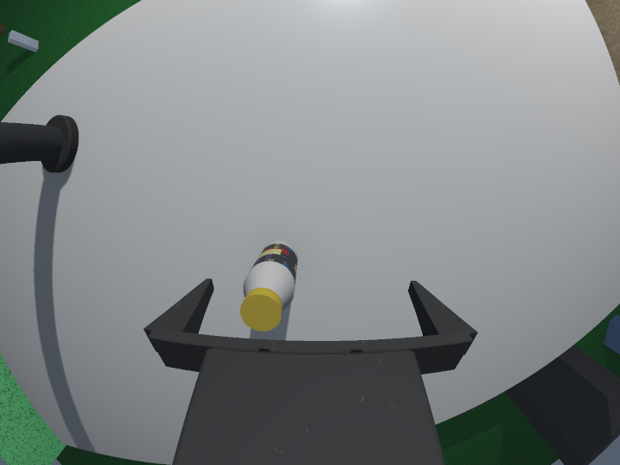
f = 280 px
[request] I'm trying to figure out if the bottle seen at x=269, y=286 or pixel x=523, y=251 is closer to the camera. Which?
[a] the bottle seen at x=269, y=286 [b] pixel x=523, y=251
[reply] [a]
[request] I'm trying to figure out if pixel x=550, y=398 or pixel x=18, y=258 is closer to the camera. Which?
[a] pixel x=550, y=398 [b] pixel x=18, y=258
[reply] [b]
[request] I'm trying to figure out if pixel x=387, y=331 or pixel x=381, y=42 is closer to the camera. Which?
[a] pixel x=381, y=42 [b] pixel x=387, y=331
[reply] [a]
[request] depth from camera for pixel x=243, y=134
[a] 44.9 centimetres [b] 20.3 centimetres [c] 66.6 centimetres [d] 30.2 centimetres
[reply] [d]
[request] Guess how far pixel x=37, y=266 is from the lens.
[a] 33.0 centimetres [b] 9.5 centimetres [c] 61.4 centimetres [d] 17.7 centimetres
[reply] [a]
